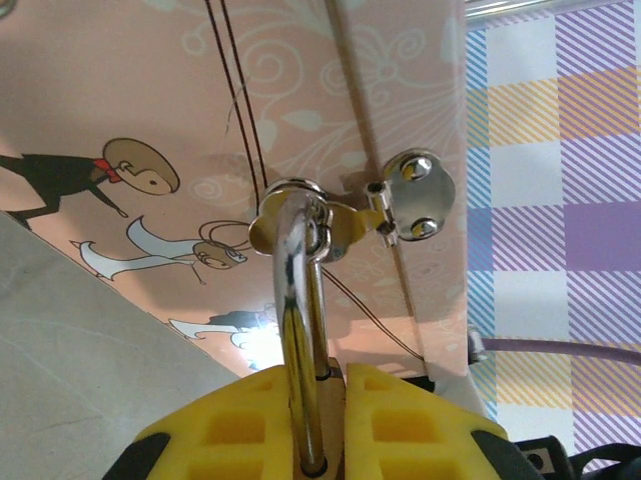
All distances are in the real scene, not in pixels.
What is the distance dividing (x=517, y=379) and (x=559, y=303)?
114 mm

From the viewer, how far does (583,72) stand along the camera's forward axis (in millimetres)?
522

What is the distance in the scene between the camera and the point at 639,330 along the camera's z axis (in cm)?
47.5

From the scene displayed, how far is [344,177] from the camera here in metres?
0.073

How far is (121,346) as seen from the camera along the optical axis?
0.146 m

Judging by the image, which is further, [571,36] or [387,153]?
[571,36]

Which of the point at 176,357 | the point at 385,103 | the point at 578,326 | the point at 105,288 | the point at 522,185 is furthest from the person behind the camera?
the point at 522,185

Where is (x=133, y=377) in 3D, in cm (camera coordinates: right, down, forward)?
(-7.0, 5.3, 15.1)

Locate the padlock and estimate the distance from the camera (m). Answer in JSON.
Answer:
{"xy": [301, 320], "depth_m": 0.064}

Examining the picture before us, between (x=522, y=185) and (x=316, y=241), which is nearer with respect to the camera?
(x=316, y=241)

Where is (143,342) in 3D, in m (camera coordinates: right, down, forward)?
(-0.068, 0.041, 0.156)

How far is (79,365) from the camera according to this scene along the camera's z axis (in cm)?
13.0

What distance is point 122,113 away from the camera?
6.8cm

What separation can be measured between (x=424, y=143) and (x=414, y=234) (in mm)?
21

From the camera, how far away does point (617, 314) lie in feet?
1.588

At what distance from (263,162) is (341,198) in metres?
0.016

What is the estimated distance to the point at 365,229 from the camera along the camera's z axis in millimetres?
79
